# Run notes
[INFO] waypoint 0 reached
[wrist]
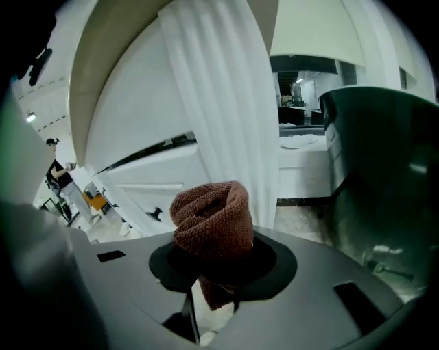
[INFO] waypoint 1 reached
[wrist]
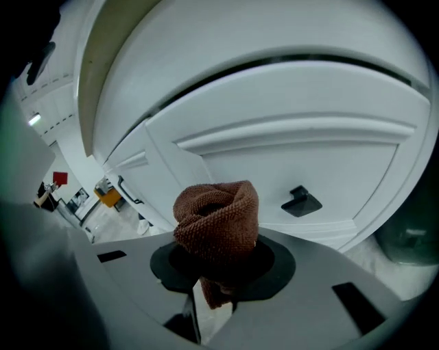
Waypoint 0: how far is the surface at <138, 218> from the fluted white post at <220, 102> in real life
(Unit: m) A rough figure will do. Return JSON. {"answer_m": 0.39}
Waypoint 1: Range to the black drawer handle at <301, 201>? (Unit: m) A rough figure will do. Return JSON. {"answer_m": 0.08}
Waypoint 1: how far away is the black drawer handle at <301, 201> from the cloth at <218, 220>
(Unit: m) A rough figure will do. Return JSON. {"answer_m": 0.08}
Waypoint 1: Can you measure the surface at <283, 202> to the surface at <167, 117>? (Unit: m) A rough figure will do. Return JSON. {"answer_m": 0.14}
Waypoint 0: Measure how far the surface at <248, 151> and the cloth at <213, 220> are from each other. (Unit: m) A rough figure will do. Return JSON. {"answer_m": 0.05}
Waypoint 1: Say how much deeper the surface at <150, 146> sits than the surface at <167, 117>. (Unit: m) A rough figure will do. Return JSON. {"answer_m": 0.03}
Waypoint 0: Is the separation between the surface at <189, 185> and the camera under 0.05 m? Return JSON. {"answer": false}
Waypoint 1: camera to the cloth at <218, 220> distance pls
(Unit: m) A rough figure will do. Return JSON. {"answer_m": 0.06}
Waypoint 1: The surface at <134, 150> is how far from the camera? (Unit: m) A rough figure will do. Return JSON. {"answer_m": 0.13}
